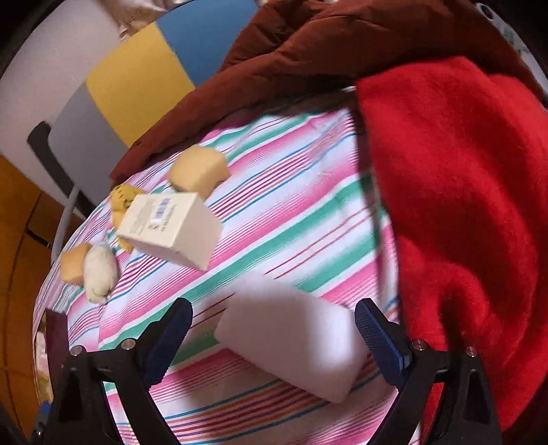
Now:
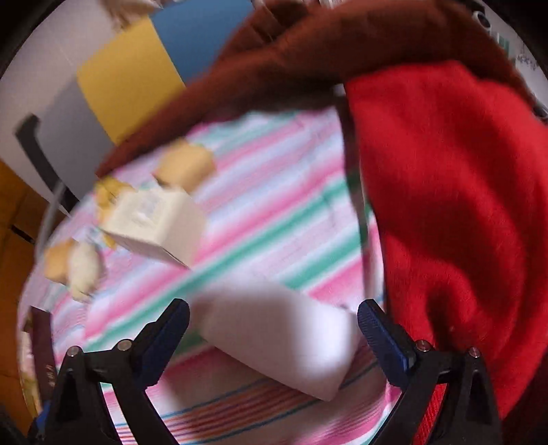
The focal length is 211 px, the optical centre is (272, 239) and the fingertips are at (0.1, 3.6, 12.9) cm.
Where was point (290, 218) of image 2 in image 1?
[302, 221]
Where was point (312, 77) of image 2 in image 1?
[320, 77]
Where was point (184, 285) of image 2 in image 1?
[197, 287]
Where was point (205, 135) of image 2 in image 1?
[216, 138]
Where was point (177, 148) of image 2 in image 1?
[189, 151]
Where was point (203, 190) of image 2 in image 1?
[216, 193]
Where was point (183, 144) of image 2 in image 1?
[195, 148]
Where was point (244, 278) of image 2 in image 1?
[256, 281]
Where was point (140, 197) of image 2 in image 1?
[153, 201]
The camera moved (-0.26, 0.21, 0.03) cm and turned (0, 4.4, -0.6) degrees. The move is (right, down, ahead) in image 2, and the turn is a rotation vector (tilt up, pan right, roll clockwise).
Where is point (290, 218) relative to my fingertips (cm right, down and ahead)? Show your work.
Match in image 1: (302, 221)
Lens distortion: small
With the camera's turn undone = (302, 221) rotated by (0, -4.4, 0.6) degrees = (286, 221)
Shift in x = 286 - 290 = -4 px, too small to triangulate
Depth ≈ 17.1 cm
Right of the camera = (x - centre x) * depth / focal length = (290 - 272) * 17.1 / 211 = 1.5 cm
Down from the camera = (y - centre y) * depth / focal length = (218 - 239) * 17.1 / 211 = -1.7 cm
Offset = (right, down, depth) - fingertips = (1.5, -1.7, 17.1) - (0.1, 3.6, 12.9) = (1.4, -5.3, 4.2) cm
Is that point where the fingertips would close? no
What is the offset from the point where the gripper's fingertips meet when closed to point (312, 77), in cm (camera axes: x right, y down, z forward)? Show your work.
Match in image 1: (320, 77)
Lens distortion: too large to triangulate
Depth ≈ 20.1 cm
Right of the camera ≈ 4.9 cm
Down from the camera ≈ -20.2 cm
Offset = (right, down, depth) - fingertips = (4.9, -20.2, 20.1) - (0.1, 3.6, 12.9) = (4.8, -23.8, 7.2) cm
Is that point where the fingertips would close? no
